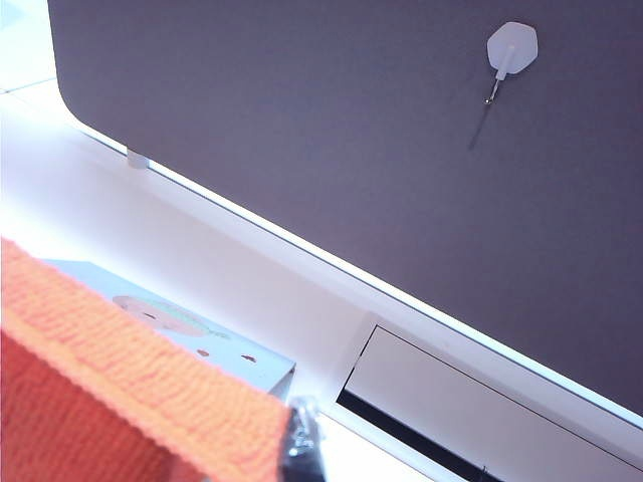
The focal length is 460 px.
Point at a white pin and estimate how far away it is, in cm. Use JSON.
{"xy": [511, 48], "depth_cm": 29.0}
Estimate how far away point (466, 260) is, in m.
0.39
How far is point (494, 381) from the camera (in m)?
0.41
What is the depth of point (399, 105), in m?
0.34
